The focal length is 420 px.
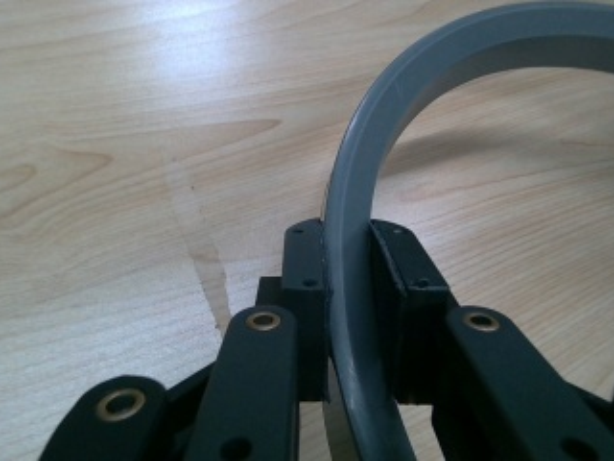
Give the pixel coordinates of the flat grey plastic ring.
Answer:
[354, 193]

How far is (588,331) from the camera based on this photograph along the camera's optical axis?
17.4 centimetres

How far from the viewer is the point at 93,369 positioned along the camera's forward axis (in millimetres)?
124

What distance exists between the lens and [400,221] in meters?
0.177

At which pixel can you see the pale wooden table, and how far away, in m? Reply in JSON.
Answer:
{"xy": [93, 145], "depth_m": 0.159}

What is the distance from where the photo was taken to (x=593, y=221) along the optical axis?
8.11 inches

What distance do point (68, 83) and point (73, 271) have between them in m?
0.084

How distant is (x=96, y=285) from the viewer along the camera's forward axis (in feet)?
0.446

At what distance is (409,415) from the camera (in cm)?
13.3

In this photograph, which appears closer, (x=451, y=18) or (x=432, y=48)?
(x=432, y=48)

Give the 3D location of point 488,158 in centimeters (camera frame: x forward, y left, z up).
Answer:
(20.9, -9.1, 3.6)

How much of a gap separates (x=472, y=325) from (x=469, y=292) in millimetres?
107

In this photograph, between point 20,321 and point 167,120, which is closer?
point 20,321

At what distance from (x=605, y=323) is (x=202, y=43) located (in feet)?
0.730

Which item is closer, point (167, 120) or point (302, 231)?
point (302, 231)

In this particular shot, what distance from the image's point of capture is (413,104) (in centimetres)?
12.6

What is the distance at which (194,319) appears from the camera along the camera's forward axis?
0.455 ft

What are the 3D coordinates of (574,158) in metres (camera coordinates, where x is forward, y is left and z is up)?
(0.225, -0.146, 0.039)
